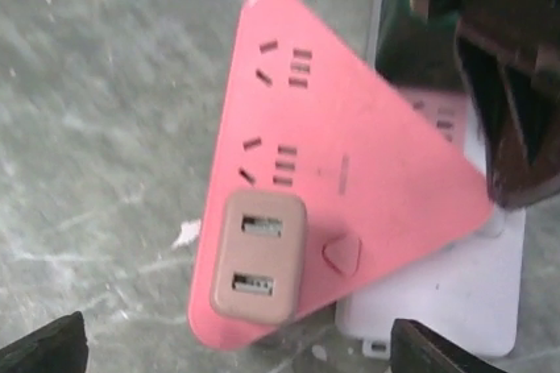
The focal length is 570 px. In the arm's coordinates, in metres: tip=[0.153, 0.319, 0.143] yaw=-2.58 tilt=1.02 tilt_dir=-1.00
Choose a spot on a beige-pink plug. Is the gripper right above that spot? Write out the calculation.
Beige-pink plug: at (258, 258)
Going straight down, the gripper lands at: (248, 334)
Offset right in the image ≈ 0.004 m
Offset up in the image ≈ 0.023 m
Image right, in the arm's axes = (cos(yaw), sin(yaw)) = (cos(-2.58), sin(-2.58)) = (-0.846, -0.533)
Image up, in the arm's axes = (-sin(yaw), cos(yaw)) = (0.533, -0.846)
Move = offset right · image right + offset up · image up = 0.004 · (-0.846, -0.533) + 0.023 · (0.533, -0.846) = (0.009, -0.022) m
Target = tip + move = (0.153, 0.319) + (0.009, -0.022) = (0.162, 0.297) m
Distance to move = √(0.009² + (-0.022)²) = 0.024 m
Lined up (within 0.02 m)? 0.024 ≥ 0.02, so no
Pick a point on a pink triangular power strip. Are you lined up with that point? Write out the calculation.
Pink triangular power strip: at (314, 116)
Going straight down, the gripper lands at: (248, 334)
Offset right in the image ≈ 0.026 m
Offset up in the image ≈ 0.088 m
Image right, in the arm's axes = (cos(yaw), sin(yaw)) = (cos(-2.58), sin(-2.58)) = (-0.846, -0.533)
Image up, in the arm's axes = (-sin(yaw), cos(yaw)) = (0.533, -0.846)
Move = offset right · image right + offset up · image up = 0.026 · (-0.846, -0.533) + 0.088 · (0.533, -0.846) = (0.025, -0.088) m
Target = tip + move = (0.153, 0.319) + (0.025, -0.088) = (0.178, 0.231) m
Distance to move = √(0.025² + (-0.088)²) = 0.091 m
Lined up (within 0.02 m)? 0.091 ≥ 0.02, so no
